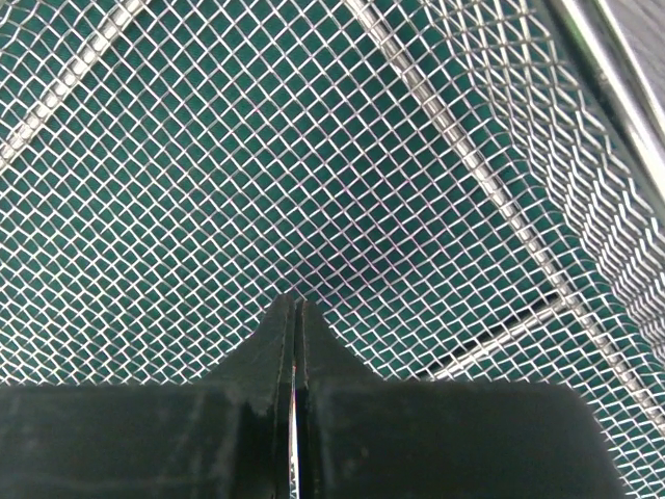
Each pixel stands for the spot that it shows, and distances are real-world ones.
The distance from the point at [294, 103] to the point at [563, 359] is one hundred twenty-nine millimetres.
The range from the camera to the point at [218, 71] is one hundred twenty-eight millimetres.
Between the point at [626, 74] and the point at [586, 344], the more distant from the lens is the point at [586, 344].
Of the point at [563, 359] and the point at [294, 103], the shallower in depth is the point at [294, 103].
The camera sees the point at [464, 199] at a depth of one hundred forty-two millimetres.
